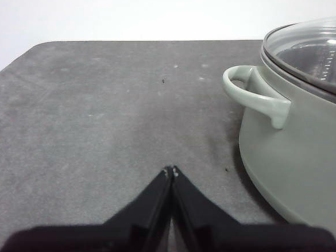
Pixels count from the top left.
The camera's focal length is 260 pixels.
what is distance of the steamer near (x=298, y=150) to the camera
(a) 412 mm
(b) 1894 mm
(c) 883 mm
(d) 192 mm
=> d
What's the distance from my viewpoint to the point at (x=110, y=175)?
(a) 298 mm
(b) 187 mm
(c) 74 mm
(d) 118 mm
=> a
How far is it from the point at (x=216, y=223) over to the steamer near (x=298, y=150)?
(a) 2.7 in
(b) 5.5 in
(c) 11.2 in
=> b
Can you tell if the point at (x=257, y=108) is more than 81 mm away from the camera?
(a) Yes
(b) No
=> a
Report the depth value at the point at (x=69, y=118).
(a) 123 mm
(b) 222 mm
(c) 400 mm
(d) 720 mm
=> c
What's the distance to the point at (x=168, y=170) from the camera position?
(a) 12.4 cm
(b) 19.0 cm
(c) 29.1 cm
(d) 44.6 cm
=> a
